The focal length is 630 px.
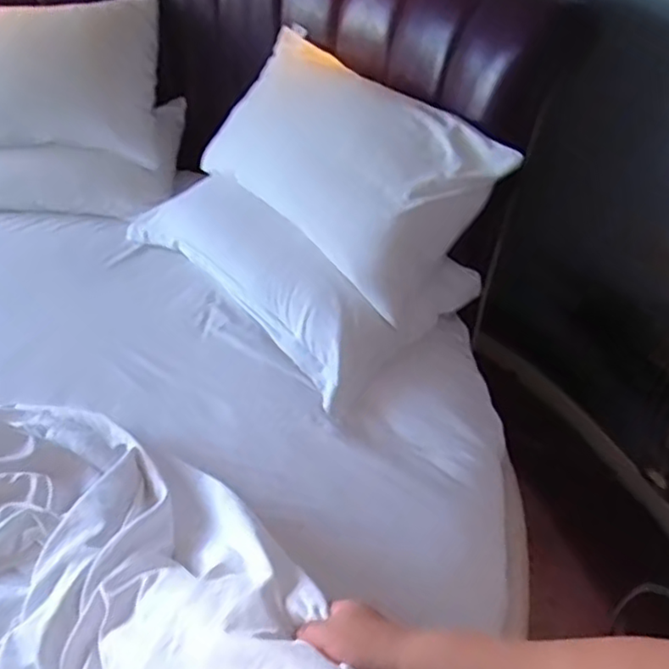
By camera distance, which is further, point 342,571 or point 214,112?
point 214,112

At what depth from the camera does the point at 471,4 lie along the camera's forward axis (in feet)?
4.06

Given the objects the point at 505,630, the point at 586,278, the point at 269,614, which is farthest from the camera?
the point at 586,278

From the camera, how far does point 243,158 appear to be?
1.50 metres

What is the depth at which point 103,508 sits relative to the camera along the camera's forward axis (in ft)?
3.08

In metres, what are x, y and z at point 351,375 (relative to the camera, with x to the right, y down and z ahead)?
(0.034, 0.081, 1.261)

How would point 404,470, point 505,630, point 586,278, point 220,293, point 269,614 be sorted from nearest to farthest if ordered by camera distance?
point 269,614 → point 505,630 → point 404,470 → point 220,293 → point 586,278

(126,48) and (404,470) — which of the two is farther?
(126,48)

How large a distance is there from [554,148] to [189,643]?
4.352 feet

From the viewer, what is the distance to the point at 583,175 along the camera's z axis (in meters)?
1.50

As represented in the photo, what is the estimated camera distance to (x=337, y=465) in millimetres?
1143

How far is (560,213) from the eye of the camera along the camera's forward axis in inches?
64.79

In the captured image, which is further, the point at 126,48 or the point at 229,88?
the point at 229,88

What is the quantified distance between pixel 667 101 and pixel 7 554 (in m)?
1.38

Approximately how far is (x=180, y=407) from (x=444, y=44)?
90.0cm

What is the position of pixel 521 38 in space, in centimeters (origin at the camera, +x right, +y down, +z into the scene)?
(37.2, -59.0, 124.7)

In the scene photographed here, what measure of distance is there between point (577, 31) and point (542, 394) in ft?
3.76

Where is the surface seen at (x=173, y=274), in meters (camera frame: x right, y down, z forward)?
(-0.397, -0.148, 1.554)

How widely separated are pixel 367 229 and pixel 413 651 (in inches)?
36.04

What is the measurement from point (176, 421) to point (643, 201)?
115.4 cm

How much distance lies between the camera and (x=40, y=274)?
160.8cm

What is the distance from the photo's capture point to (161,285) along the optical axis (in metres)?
1.55

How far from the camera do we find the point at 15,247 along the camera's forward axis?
5.423 feet
